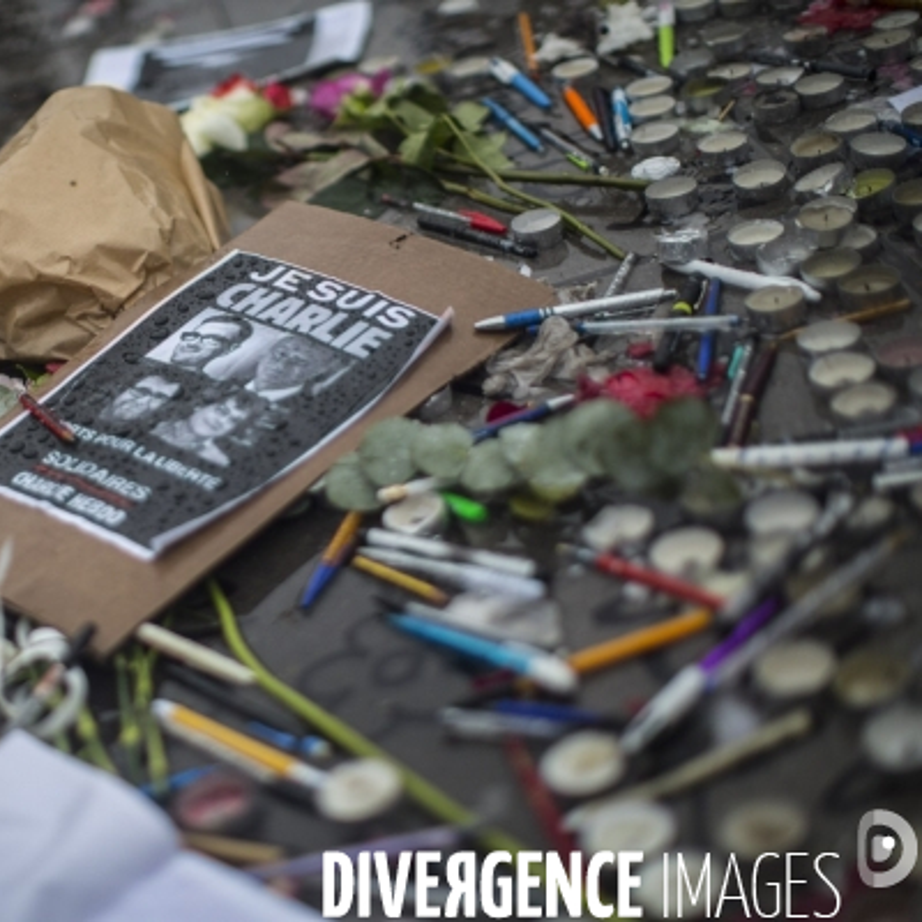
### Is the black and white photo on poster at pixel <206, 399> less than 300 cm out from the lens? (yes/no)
yes

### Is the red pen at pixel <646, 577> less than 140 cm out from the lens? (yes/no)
yes

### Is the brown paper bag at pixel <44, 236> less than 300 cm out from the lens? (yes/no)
yes

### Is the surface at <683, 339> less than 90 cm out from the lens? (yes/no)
no

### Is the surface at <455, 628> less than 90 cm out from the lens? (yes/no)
no

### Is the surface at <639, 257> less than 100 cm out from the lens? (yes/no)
no

